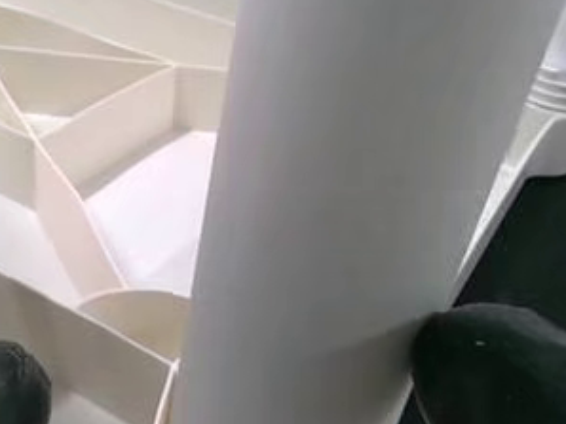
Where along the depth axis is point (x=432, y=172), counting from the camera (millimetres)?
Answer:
Roughly 84 millimetres
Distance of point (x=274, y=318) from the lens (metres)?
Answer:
Roughly 0.090 metres
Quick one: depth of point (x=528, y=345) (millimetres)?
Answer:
Roughly 81 millimetres
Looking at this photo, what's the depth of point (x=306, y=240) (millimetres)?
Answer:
Roughly 86 millimetres
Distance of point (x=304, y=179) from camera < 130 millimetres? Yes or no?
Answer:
Yes
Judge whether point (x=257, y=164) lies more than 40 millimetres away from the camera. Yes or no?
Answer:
Yes
